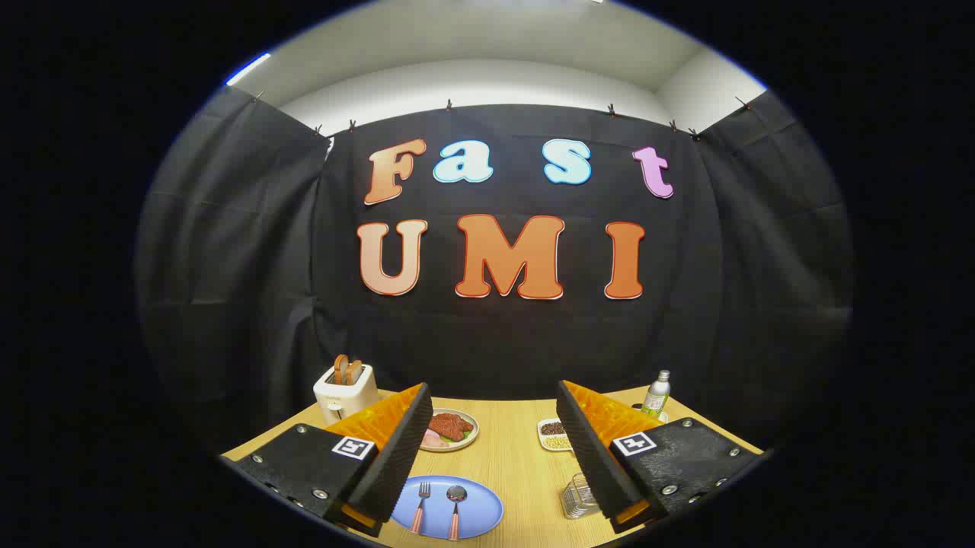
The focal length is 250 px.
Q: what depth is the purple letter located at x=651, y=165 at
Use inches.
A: 28.7 in
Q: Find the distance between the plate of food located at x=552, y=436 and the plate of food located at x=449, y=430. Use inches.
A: 9.6 in
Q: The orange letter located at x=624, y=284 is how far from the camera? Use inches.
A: 29.6 in
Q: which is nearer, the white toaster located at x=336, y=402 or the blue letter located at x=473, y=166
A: the white toaster
